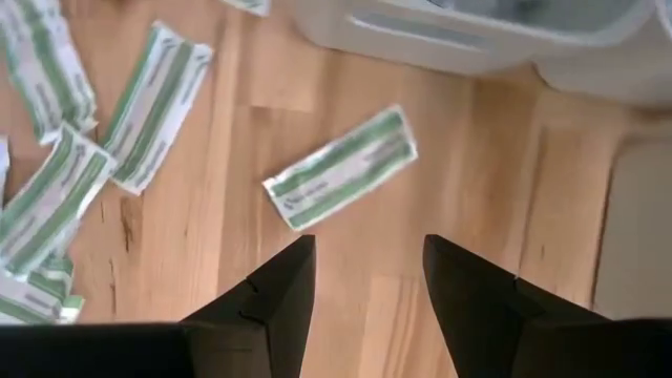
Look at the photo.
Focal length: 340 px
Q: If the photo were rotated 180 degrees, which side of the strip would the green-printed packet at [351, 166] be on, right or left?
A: left
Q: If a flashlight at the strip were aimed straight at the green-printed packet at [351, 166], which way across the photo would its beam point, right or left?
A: right
